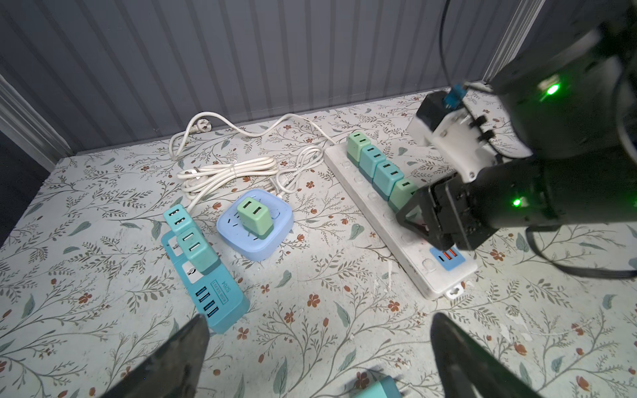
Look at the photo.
Using pixel coordinates with the origin at the top-left corner, does the plug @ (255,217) have a smaller x value than the blue cube socket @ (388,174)?
Yes.
Which would survive longer if the image were gradually cropped from the left: the blue cube socket or the plug?
The blue cube socket.
